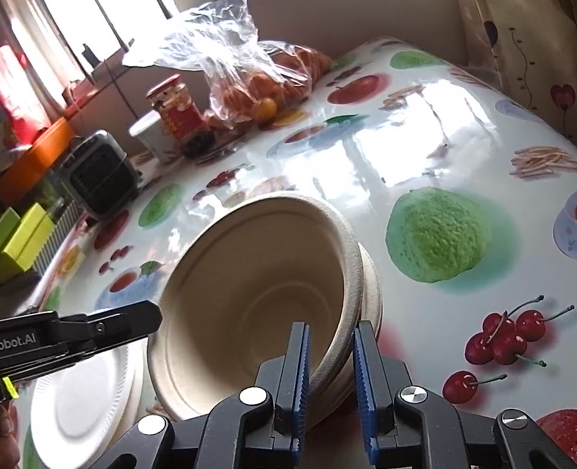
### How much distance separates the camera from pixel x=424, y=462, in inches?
~2.0 in

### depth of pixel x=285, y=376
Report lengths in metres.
~0.087 m

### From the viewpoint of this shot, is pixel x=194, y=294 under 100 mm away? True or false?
False

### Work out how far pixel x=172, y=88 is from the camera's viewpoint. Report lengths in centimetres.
~45.7 cm

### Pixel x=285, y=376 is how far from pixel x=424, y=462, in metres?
~0.046 m

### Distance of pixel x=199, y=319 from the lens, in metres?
~0.194 m

